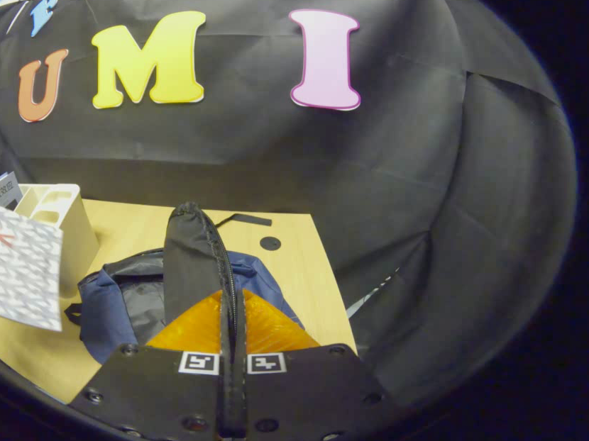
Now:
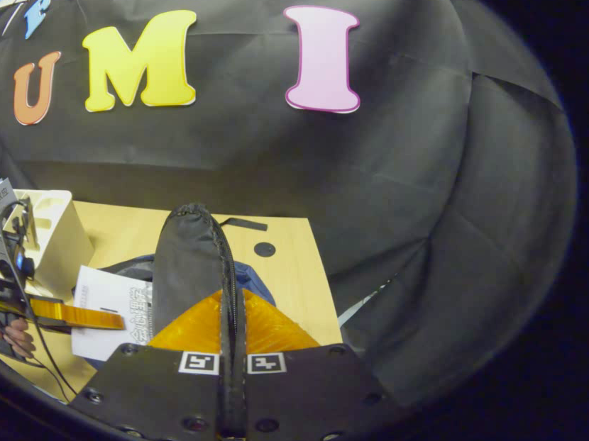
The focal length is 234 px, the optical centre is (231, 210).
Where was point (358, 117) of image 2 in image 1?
[358, 114]
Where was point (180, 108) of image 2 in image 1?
[188, 105]
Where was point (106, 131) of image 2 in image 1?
[113, 128]
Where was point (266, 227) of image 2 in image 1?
[270, 223]
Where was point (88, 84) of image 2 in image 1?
[96, 81]
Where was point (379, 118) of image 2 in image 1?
[379, 115]
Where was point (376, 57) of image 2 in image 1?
[375, 58]
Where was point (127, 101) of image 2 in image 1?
[135, 98]
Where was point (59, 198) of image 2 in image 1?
[67, 191]
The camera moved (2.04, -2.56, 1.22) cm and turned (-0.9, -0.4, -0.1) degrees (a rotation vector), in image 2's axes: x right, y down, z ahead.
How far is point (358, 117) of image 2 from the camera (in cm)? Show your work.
Match in image 1: (358, 114)
Lens distortion: too large to triangulate
Estimated depth ≈ 45.5 cm
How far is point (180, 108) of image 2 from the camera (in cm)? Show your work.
Match in image 1: (188, 105)
Lens distortion: too large to triangulate
Estimated depth ≈ 51.4 cm
